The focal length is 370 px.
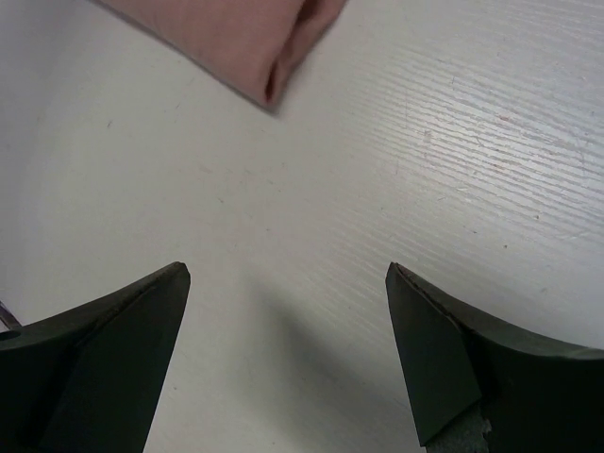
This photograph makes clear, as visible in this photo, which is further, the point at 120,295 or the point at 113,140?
the point at 113,140

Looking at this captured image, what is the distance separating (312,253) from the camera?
0.203m

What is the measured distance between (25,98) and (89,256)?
16.7 cm

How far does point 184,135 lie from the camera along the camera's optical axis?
0.245 metres

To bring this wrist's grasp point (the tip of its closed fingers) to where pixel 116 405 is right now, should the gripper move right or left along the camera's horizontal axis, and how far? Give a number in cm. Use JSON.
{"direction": "left", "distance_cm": 4.1}

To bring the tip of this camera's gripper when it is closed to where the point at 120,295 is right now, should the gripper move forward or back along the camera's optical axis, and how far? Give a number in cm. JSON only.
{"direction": "back", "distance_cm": 4.5}

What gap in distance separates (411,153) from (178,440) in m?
0.233

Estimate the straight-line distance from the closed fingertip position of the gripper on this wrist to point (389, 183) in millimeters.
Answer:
74

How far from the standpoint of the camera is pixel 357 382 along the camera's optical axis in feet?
0.628

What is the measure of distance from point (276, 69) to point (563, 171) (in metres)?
0.150

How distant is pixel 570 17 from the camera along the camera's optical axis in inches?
6.01

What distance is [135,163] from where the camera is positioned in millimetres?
265

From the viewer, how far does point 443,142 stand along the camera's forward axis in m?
0.174

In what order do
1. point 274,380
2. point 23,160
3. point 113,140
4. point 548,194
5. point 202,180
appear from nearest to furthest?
1. point 548,194
2. point 274,380
3. point 202,180
4. point 113,140
5. point 23,160

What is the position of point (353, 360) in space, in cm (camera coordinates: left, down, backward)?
(-2.7, 6.7, -19.2)

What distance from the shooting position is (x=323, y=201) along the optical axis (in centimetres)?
20.1

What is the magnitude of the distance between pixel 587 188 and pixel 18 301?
425 millimetres

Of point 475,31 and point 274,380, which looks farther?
point 274,380

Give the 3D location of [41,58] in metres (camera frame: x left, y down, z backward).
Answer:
(0.228, -0.152, -0.319)

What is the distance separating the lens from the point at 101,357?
87 mm

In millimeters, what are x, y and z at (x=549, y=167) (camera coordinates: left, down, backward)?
(-105, -27, -155)

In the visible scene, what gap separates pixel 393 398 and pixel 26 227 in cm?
33.6

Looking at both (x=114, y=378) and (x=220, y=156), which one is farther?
(x=220, y=156)

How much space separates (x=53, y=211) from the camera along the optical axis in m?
0.309

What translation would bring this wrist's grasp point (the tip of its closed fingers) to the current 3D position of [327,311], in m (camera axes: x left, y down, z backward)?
(-0.020, 0.026, -0.049)

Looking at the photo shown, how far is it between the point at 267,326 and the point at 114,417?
12.5 centimetres

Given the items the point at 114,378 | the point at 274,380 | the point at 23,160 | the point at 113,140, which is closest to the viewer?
the point at 114,378
